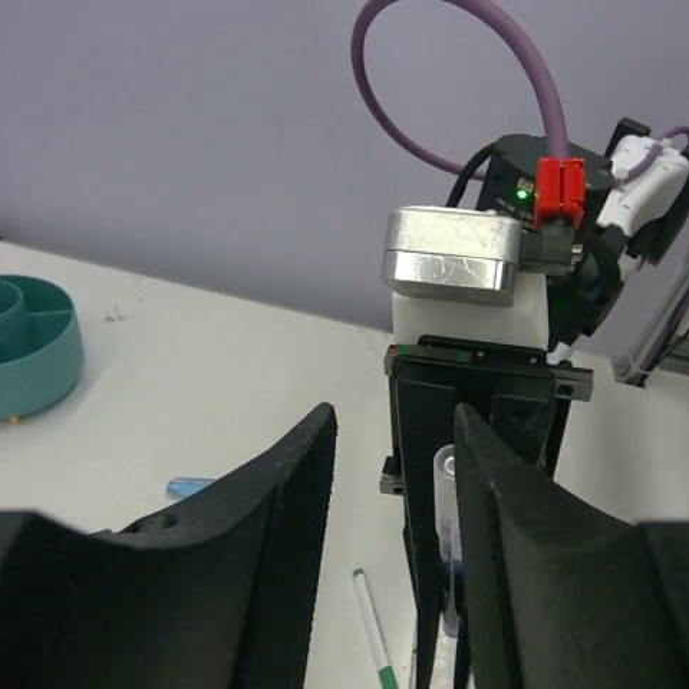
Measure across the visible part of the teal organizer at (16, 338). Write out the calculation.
Real span ≈ 15.4 cm
Edge pixels: (17, 276), (17, 416)
Apparent span = 416 - 276 = 140 px
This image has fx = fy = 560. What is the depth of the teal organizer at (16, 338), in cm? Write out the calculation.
Distance from the camera = focal length * real span / apparent span = 560 * 15.4 / 140 = 61.6 cm
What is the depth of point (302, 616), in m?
0.104
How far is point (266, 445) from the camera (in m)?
0.640
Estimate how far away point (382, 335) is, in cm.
82.6
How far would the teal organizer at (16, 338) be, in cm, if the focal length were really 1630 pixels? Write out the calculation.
Distance from the camera = focal length * real span / apparent span = 1630 * 15.4 / 140 = 179.3 cm
